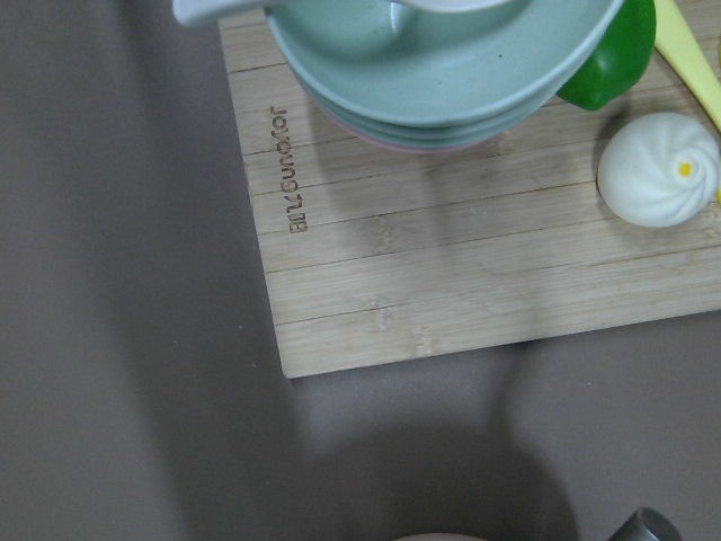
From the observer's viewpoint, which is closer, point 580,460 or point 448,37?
point 448,37

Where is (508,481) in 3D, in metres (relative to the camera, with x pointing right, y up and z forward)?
(0.094, -0.136, 0.333)

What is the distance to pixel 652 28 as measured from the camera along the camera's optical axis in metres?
0.243

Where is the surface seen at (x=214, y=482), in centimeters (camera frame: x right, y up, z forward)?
(-9.4, -13.7, 33.3)

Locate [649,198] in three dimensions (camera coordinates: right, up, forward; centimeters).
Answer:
(14.7, 3.6, 26.5)

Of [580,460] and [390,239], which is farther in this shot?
[580,460]

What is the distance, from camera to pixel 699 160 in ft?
0.845

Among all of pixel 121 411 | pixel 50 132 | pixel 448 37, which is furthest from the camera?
pixel 121 411

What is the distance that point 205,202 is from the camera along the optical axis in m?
0.311

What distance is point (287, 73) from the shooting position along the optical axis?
286 mm

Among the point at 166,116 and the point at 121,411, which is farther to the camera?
the point at 121,411

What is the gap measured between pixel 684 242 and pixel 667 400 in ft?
0.333

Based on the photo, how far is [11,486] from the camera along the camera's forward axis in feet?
1.092

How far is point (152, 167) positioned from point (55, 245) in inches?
3.01

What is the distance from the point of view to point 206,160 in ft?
1.010

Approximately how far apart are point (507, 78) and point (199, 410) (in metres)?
0.258

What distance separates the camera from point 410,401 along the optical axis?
1.069 feet

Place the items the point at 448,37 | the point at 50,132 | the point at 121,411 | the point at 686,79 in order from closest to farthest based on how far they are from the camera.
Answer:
the point at 448,37
the point at 686,79
the point at 50,132
the point at 121,411

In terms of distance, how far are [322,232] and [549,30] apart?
0.152 metres

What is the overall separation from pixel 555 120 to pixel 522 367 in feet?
0.487

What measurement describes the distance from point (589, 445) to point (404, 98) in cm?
24.8

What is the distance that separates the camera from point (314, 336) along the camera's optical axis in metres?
0.305

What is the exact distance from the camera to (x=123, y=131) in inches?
12.04
